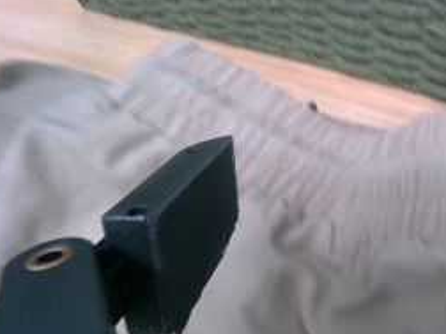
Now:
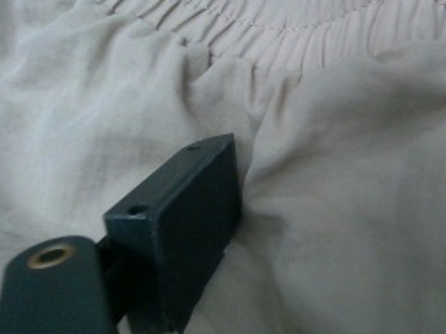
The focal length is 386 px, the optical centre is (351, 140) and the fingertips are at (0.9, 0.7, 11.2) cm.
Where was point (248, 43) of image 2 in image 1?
[328, 206]
